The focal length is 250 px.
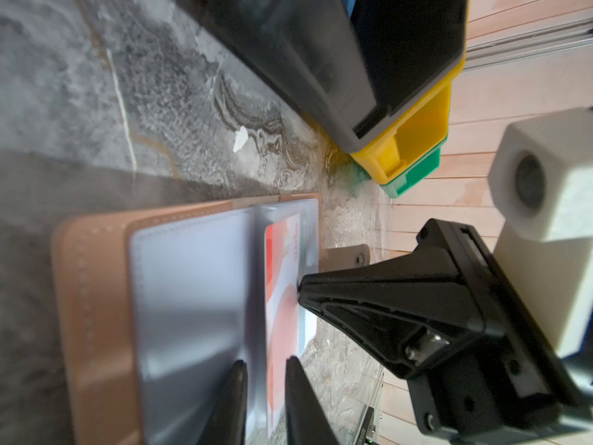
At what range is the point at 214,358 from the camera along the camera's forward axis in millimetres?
88

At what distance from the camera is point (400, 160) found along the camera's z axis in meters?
0.25

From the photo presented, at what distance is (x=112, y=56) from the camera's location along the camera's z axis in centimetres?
5.9

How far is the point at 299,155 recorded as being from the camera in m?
0.16

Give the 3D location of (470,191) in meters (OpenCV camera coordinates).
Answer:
(0.423, -0.071, 0.681)

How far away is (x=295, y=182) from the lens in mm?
156

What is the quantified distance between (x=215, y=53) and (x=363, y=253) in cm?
13.4

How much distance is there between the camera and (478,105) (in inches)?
26.82

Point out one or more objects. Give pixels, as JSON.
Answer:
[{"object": "clear sleeve page", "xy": [187, 292]}]

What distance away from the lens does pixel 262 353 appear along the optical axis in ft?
0.36

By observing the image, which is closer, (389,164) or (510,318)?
(510,318)

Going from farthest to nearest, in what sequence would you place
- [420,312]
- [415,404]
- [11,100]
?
[415,404]
[420,312]
[11,100]

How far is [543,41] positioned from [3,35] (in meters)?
0.88

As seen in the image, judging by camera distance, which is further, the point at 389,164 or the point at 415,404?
the point at 389,164

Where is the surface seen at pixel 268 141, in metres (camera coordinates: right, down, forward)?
(-0.015, -0.038, 0.126)

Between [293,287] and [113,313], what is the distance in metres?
0.09

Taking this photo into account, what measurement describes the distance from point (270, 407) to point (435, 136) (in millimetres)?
245

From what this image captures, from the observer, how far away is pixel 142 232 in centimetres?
6.3
